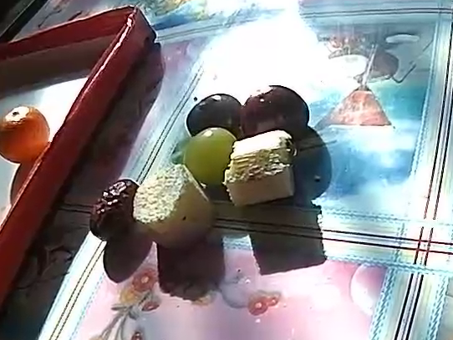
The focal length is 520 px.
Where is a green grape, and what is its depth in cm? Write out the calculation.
Pixel: (207, 152)
Endpoints: (198, 180), (214, 127)
Apparent size = sqrt((214 - 198)^2 + (180 - 127)^2) = 55 px
Actual size: about 2.4 cm
Depth = focal length * actual size / apparent size = 520 * 2.4 / 55 = 22.7 cm
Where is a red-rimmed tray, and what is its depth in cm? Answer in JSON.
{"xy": [68, 69], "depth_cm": 36.0}
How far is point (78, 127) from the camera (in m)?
0.27
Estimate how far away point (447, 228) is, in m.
0.17
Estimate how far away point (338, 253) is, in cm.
18.5
